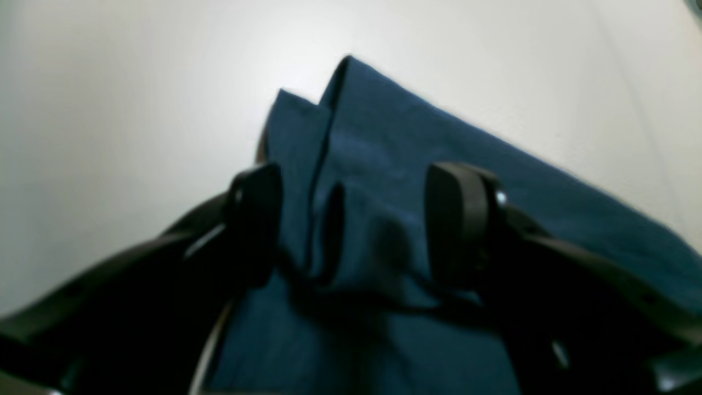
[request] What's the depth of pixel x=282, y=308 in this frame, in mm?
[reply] 117 mm from the camera.
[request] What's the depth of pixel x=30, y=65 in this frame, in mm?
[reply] 108 mm from the camera.
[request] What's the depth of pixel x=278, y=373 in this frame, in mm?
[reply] 115 mm from the camera.
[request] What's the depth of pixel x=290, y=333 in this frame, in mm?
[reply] 116 mm from the camera.
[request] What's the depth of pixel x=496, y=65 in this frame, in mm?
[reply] 207 mm from the camera.
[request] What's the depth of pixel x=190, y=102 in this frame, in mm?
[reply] 127 mm from the camera.
